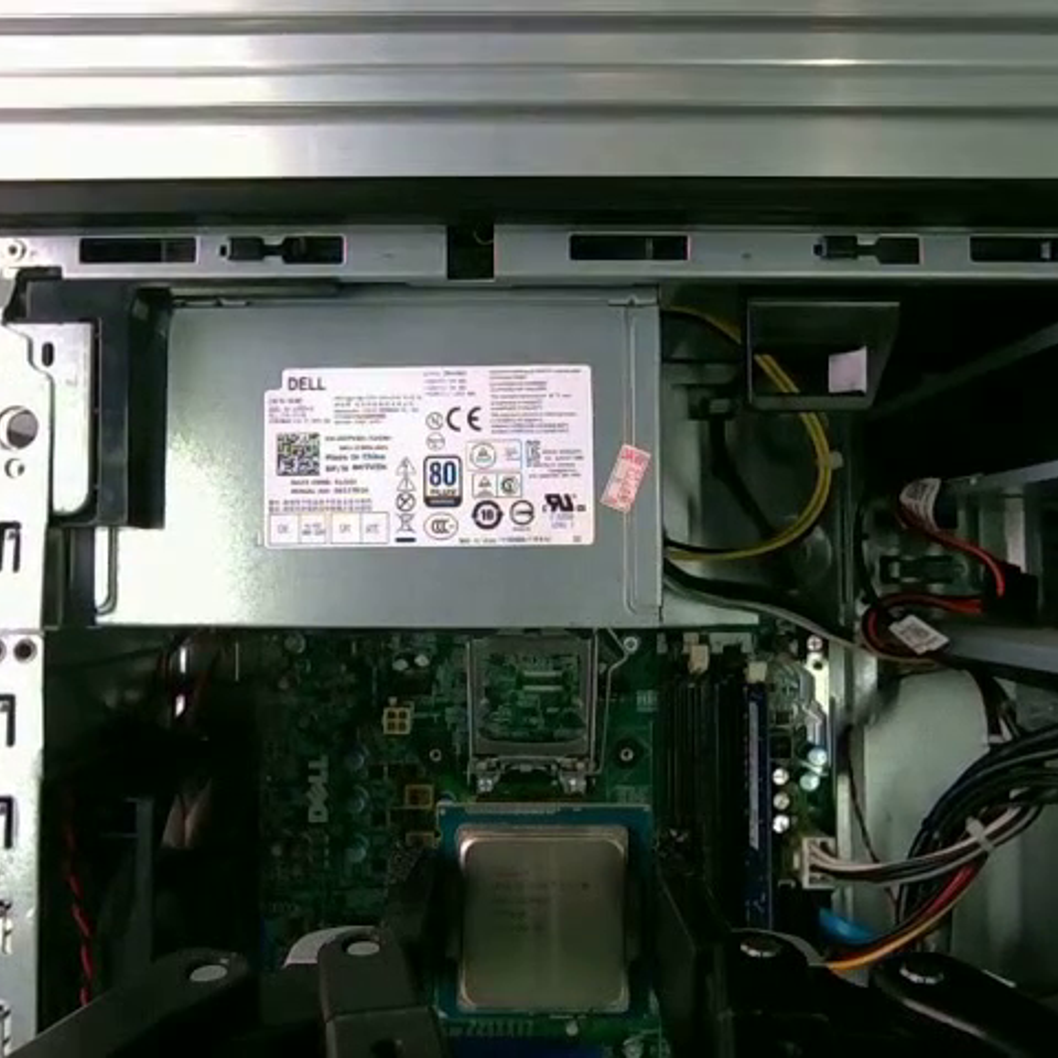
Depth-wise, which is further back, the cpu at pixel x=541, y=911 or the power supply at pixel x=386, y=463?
The power supply, I'd say.
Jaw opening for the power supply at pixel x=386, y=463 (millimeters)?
It measures about 79 millimeters.
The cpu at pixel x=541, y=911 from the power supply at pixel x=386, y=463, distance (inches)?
Looks like 4.1 inches.
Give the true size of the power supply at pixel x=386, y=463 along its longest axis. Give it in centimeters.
11.6 centimeters end to end.
